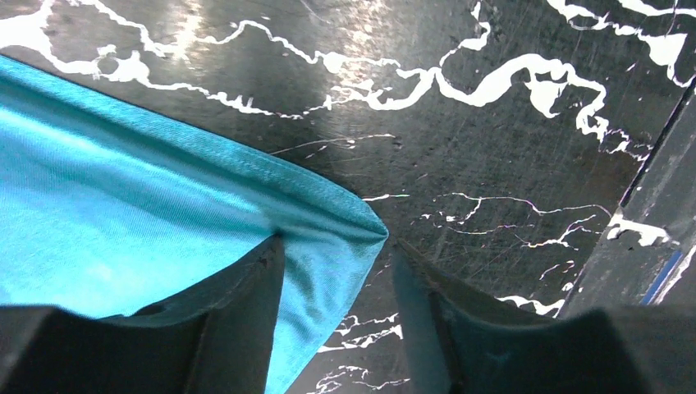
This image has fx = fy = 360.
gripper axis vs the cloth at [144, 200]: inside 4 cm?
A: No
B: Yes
A
